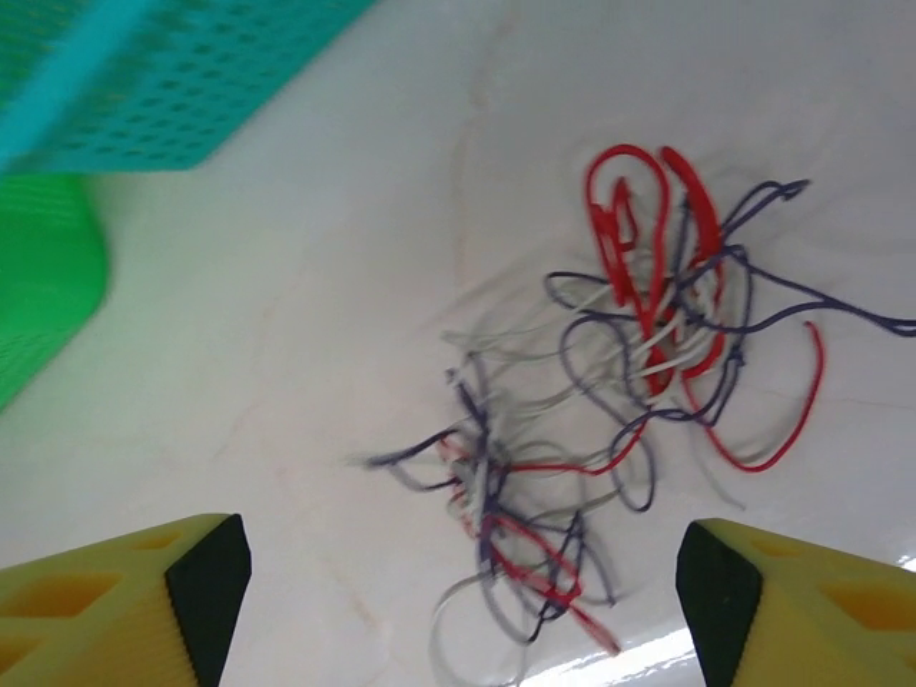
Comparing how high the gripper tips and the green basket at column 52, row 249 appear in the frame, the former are lower.
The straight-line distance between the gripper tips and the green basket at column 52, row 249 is 29 cm.
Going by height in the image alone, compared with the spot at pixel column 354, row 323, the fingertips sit lower.
